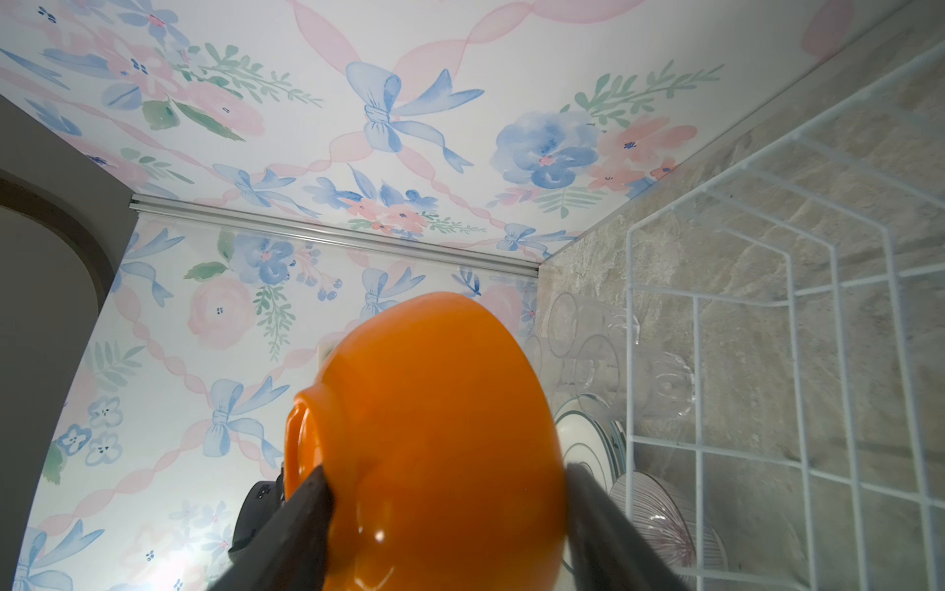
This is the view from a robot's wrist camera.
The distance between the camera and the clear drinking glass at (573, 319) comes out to 58.9 cm.
